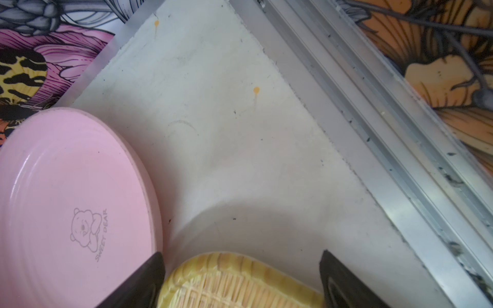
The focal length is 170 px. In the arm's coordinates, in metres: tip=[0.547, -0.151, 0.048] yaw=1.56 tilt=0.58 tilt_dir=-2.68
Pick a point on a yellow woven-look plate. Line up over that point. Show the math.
Yellow woven-look plate: at (219, 279)
Where the gripper would land: (244, 252)
Gap right in the picture ≈ -0.015 m
Gap up in the picture ≈ -0.015 m
Picture right, in the arm's axes = (cos(yaw), sin(yaw)) = (cos(1.56), sin(1.56)) = (0.011, 1.000)
Picture up, in the arm's axes = (-sin(yaw), cos(yaw)) = (-1.000, 0.011)
Move = gap right × picture right + gap up × picture up = -0.015 × (0.011, 1.000) + (-0.015) × (-1.000, 0.011) = (0.015, -0.015) m
Goal = tip + move = (0.547, -0.151) + (0.015, -0.015) = (0.562, -0.166) m
Length of the move = √(0.015² + (-0.015)²) = 0.021 m
Lined up already (within 0.02 m)? 0.021 ≥ 0.02, so no
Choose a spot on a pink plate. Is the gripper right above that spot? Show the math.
Pink plate: at (81, 233)
Where the gripper would land: (244, 252)
Gap right in the picture ≈ -0.165 m
Gap up in the picture ≈ -0.009 m (measured parallel to the ground, though from here the point appears above the landing spot)
Picture right, in the arm's axes = (cos(yaw), sin(yaw)) = (cos(1.56), sin(1.56)) = (0.011, 1.000)
Picture up, in the arm's axes = (-sin(yaw), cos(yaw)) = (-1.000, 0.011)
Move = gap right × picture right + gap up × picture up = -0.165 × (0.011, 1.000) + (-0.009) × (-1.000, 0.011) = (0.007, -0.165) m
Goal = tip + move = (0.547, -0.151) + (0.007, -0.165) = (0.554, -0.316) m
Length of the move = √(0.007² + (-0.165)²) = 0.165 m
Lined up (within 0.02 m)? 0.165 ≥ 0.02, so no
